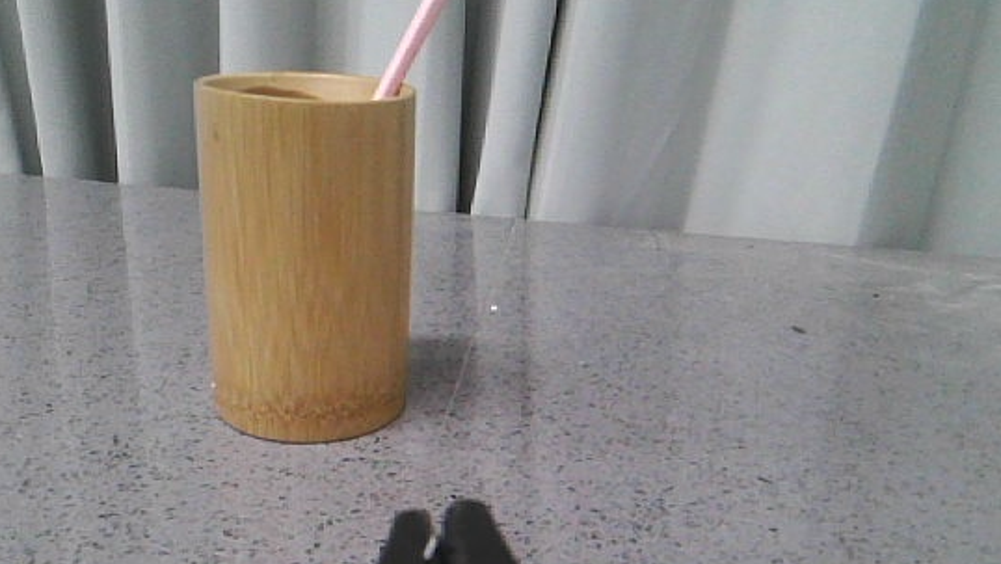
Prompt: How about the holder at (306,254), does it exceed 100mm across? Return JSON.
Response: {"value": false}

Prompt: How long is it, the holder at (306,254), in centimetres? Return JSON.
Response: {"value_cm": 14.8}

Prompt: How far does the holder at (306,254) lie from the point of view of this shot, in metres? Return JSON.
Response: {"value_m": 0.317}

